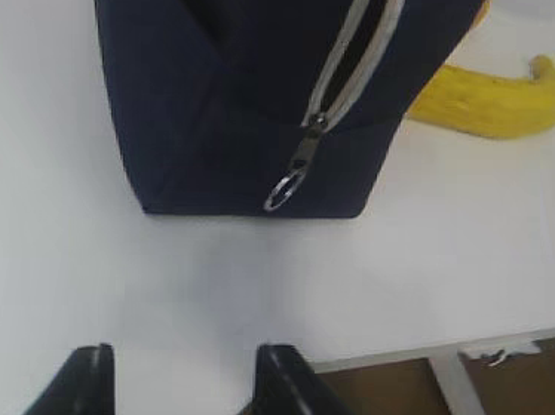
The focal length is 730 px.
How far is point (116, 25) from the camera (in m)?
0.412
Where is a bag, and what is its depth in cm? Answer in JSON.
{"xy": [279, 12], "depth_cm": 29.9}
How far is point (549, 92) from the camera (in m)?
0.505
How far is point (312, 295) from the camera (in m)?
0.418
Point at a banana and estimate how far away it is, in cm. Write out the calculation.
Pixel: (466, 101)
Edge pixels: (489, 75), (495, 137)
Apparent size = sqrt((495 - 489)**2 + (137 - 75)**2) = 62 px
Real size ~ 4.3 cm
Depth = focal length * real size / apparent size = 730 * 4.3 / 62 = 50.6 cm
